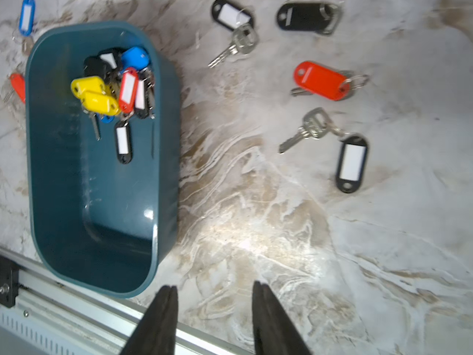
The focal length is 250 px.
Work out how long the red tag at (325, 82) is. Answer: 2.0 inches
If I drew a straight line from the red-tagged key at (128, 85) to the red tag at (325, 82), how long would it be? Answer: 8.0 inches
